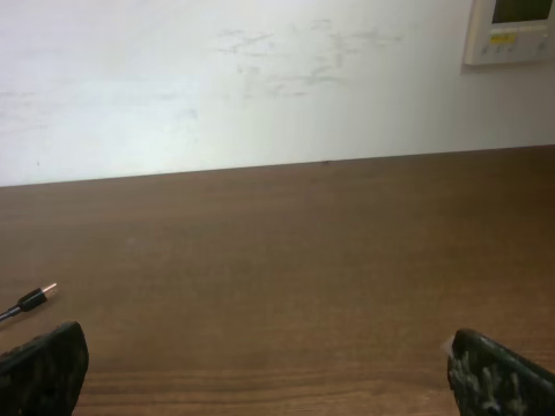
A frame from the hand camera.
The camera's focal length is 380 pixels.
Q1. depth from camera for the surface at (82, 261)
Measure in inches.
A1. The surface at (82, 261) sits about 16.6 in away.

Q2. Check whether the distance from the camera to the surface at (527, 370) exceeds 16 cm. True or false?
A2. False.

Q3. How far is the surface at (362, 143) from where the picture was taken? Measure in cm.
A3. 62.2 cm, roughly.

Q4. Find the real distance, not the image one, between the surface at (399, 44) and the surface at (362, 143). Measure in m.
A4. That's roughly 0.157 m.

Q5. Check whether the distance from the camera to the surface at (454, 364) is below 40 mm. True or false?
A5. False.

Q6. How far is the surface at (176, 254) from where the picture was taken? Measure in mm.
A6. 424 mm from the camera.

